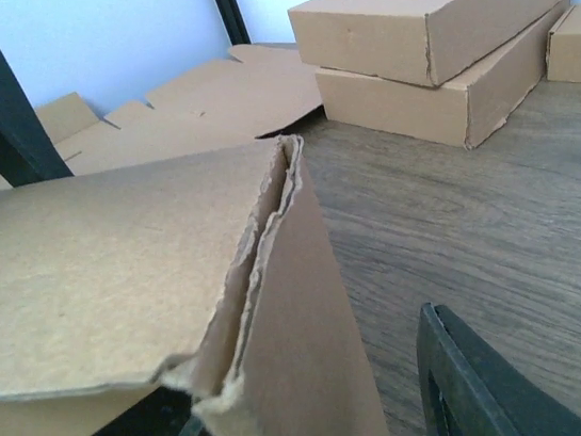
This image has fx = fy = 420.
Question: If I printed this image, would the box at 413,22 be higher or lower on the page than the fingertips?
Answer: Higher

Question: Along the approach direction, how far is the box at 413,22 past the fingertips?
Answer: 0.282 m

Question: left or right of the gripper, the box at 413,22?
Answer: Right

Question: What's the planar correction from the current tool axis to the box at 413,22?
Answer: Right 0.054 m, up 0.045 m

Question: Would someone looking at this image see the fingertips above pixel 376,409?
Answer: Yes

